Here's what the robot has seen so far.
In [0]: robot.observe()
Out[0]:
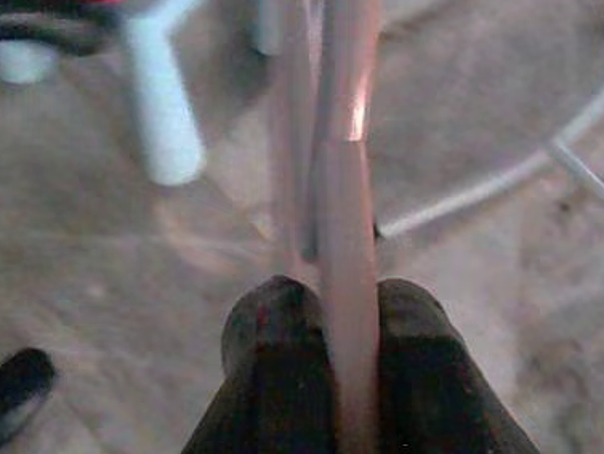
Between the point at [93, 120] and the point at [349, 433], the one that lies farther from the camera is the point at [93, 120].
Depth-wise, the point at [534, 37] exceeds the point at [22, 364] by 0.27 metres.
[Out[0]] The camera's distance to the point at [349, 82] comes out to 0.08 metres.
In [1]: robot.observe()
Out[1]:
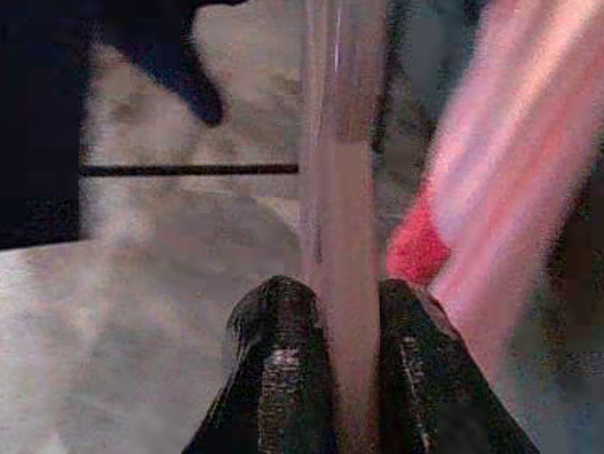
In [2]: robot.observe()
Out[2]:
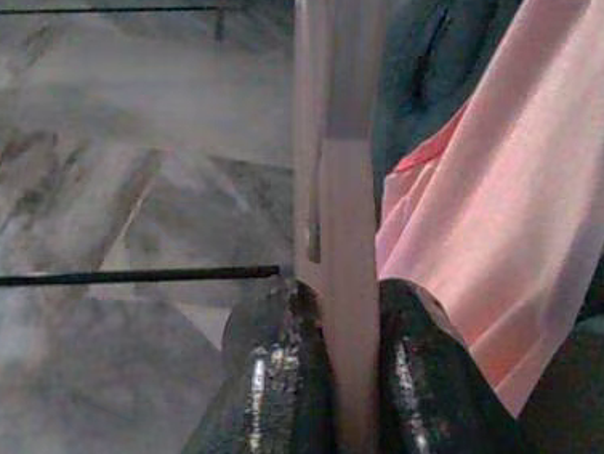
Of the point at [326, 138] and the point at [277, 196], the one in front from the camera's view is the point at [326, 138].
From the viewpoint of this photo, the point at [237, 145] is 1.09 metres away.
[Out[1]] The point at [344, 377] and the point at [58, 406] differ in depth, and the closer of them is the point at [344, 377].
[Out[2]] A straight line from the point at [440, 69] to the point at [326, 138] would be 0.71 metres long.
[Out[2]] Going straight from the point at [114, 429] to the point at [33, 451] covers 0.09 metres.
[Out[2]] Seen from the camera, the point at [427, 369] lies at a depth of 0.07 metres.
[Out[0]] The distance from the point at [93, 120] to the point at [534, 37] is 0.65 metres.
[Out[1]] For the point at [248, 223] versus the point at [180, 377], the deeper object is the point at [248, 223].
